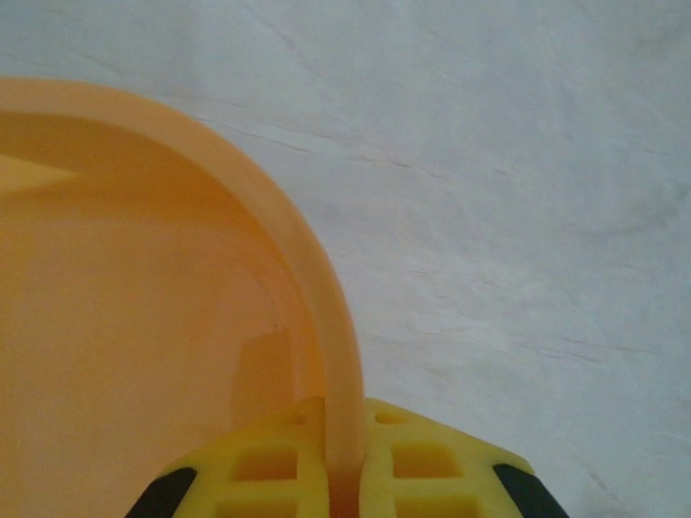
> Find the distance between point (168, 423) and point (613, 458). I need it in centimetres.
Just about 18.3 centimetres.
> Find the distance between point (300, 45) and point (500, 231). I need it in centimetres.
Just about 10.8 centimetres.
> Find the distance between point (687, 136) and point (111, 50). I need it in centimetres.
Just about 24.8 centimetres.
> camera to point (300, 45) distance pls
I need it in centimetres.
About 16.1 centimetres from the camera.
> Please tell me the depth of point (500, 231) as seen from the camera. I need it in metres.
Roughly 0.175 metres from the viewpoint.
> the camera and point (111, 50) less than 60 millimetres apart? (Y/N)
N
